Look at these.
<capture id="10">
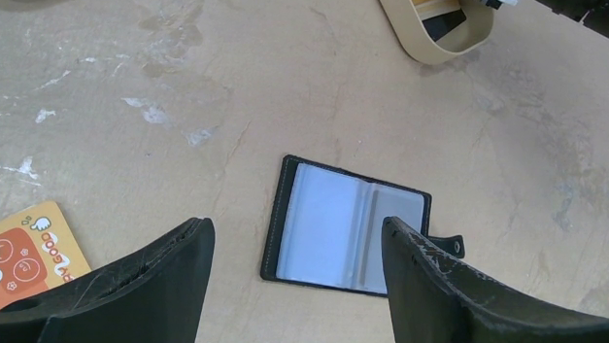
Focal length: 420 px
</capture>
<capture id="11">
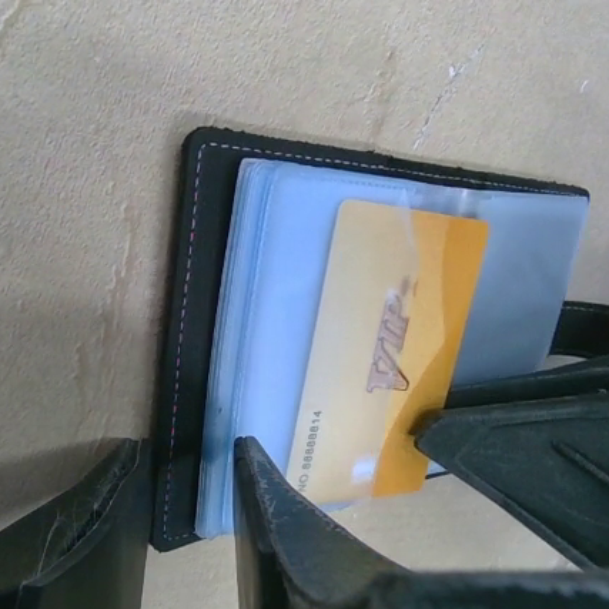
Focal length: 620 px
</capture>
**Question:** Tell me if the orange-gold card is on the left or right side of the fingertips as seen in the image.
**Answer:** right

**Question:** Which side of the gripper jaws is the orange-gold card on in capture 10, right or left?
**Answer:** left

